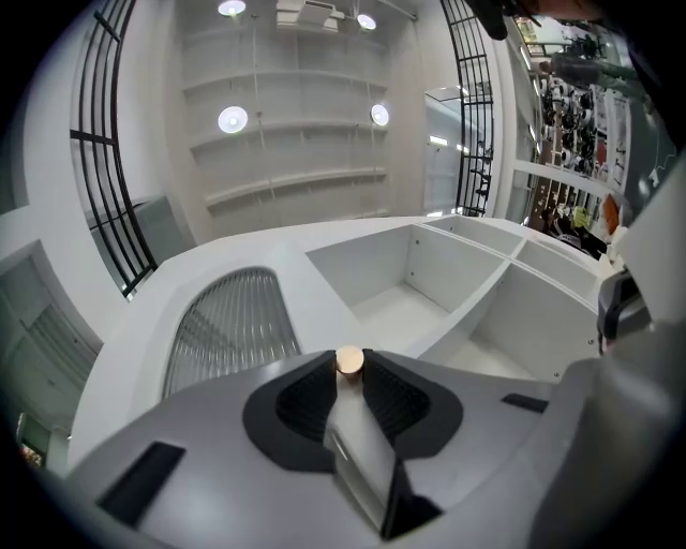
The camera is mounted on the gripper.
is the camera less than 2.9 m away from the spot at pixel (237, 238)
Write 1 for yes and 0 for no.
1

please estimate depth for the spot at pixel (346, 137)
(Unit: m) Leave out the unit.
3.559

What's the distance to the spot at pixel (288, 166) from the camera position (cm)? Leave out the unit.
332.8

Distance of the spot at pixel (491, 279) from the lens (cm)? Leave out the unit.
23.2

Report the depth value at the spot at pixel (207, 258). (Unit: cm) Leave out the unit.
105.1

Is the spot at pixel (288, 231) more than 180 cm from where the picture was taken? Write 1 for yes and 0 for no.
0

